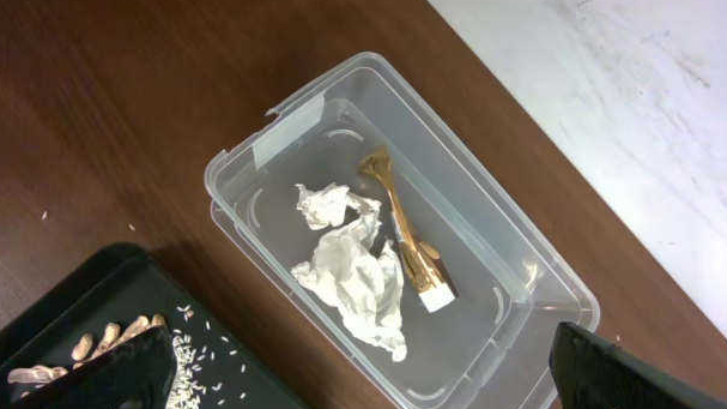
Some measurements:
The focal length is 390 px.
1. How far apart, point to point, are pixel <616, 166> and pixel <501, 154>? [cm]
13.6
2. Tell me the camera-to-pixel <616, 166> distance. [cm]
46.0
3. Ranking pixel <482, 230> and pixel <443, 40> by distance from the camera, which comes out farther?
pixel <443, 40>
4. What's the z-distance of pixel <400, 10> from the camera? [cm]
48.1
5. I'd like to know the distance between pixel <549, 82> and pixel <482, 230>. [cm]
19.7
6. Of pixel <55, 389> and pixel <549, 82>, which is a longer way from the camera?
pixel <549, 82>
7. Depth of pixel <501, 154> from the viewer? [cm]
47.5
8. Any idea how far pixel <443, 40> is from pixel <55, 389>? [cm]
50.9
